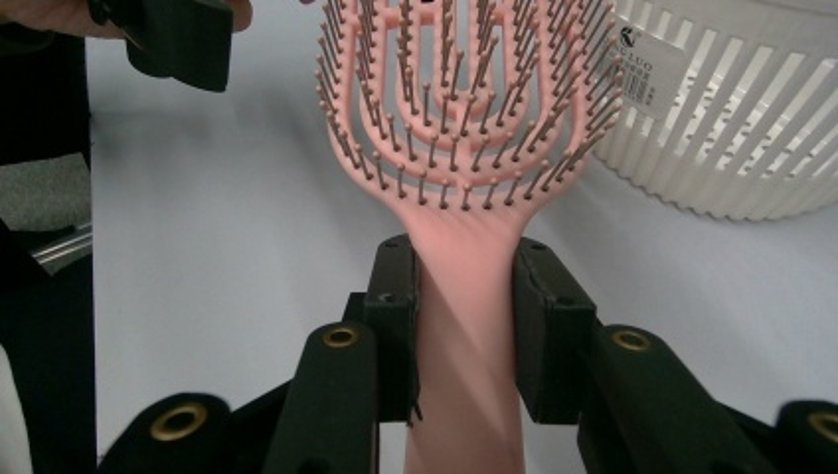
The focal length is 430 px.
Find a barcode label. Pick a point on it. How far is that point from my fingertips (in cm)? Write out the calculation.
Where the fingertips would meet: pixel (452, 261), depth: about 11.2 cm
Barcode label: pixel (655, 64), depth: about 15.6 cm
Ahead = object depth - fingertip depth = 15.6 - 11.2 = 4.4 cm
Right of the fingertips: about 7.8 cm
Down from the fingertips: about -7.0 cm
Straight-line distance = sqrt(ahead^2 + right^2 + down^2) = sqrt(4.4^2 + 7.8^2 + (-7.0)^2) = 11.4 cm
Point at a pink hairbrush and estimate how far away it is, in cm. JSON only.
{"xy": [445, 157], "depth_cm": 9.1}
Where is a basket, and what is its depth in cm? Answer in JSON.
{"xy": [734, 151], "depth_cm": 16.0}
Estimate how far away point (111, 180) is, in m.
0.26
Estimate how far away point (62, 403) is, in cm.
25.3
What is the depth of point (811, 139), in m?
0.14
